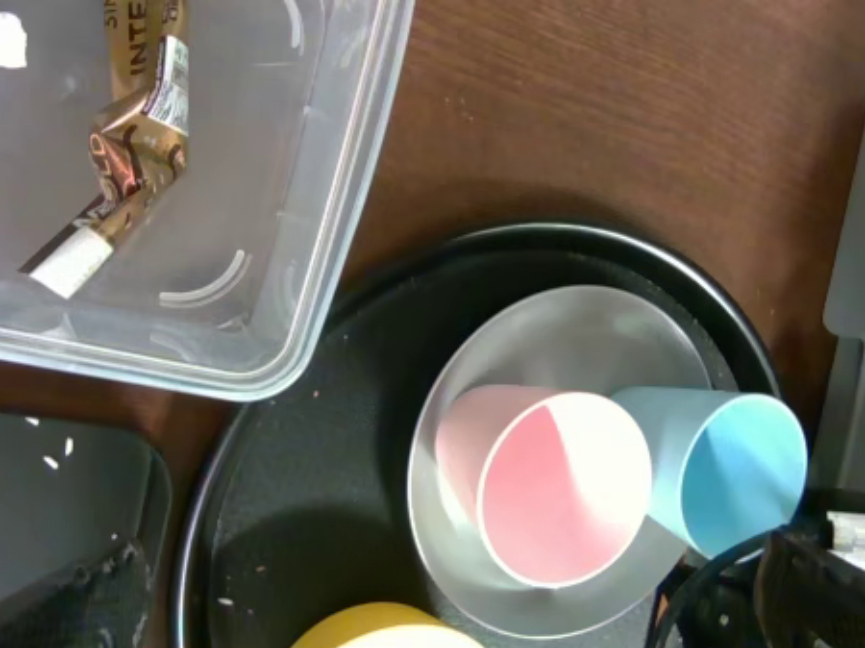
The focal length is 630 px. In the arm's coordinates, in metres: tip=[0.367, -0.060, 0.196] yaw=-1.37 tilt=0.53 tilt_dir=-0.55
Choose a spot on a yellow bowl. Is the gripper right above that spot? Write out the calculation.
Yellow bowl: pixel (377, 647)
Going straight down, the gripper lands at: (291, 386)
Error right in the picture ≈ 0.029 m
Error up in the picture ≈ -0.107 m
Picture right, in the arm's axes = (cos(yaw), sin(yaw)) = (cos(-1.37), sin(-1.37)) = (0.199, -0.980)
Picture up, in the arm's axes = (-sin(yaw), cos(yaw)) = (0.980, 0.199)
Move = error right × picture right + error up × picture up = 0.029 × (0.199, -0.980) + (-0.107) × (0.980, 0.199) = (-0.099, -0.050) m
New position = tip + move = (0.367, -0.060) + (-0.099, -0.050) = (0.268, -0.110) m
Length of the move = √((-0.099)² + (-0.050)²) = 0.111 m
Lined up (within 0.02 m)? 0.111 ≥ 0.02, so no
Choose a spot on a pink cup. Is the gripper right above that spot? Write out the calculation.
Pink cup: pixel (541, 448)
Going straight down, the gripper lands at: (291, 386)
Error right in the picture ≈ 0.086 m
Error up in the picture ≈ -0.018 m
Picture right, in the arm's axes = (cos(yaw), sin(yaw)) = (cos(-1.37), sin(-1.37)) = (0.199, -0.980)
Picture up, in the arm's axes = (-sin(yaw), cos(yaw)) = (0.980, 0.199)
Move = error right × picture right + error up × picture up = 0.086 × (0.199, -0.980) + (-0.018) × (0.980, 0.199) = (-0.001, -0.088) m
New position = tip + move = (0.367, -0.060) + (-0.001, -0.088) = (0.366, -0.148) m
Length of the move = √((-0.001)² + (-0.088)²) = 0.088 m
Lined up (within 0.02 m)? 0.088 ≥ 0.02, so no
